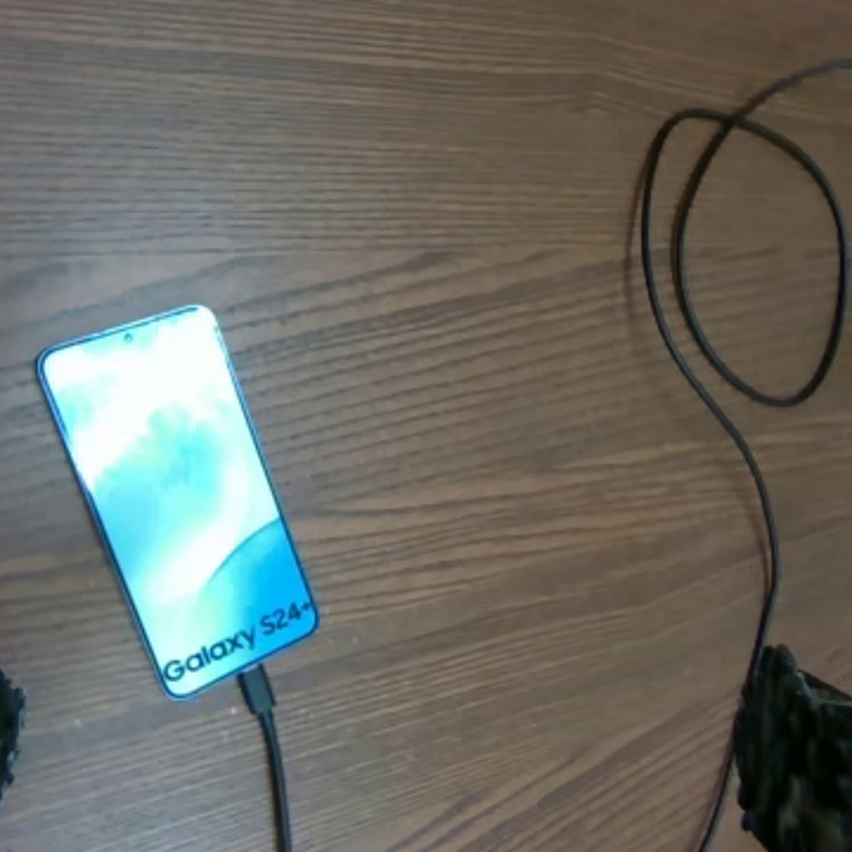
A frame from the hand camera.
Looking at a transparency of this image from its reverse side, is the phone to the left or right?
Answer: Right
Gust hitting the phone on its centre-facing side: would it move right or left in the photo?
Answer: Left
